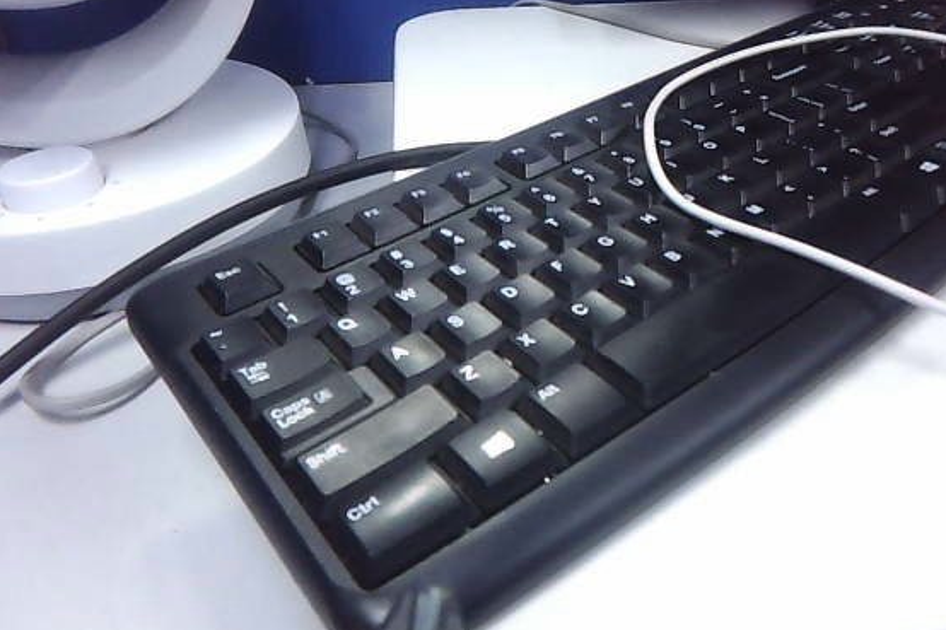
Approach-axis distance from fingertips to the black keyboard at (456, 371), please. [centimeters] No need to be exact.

8 cm.

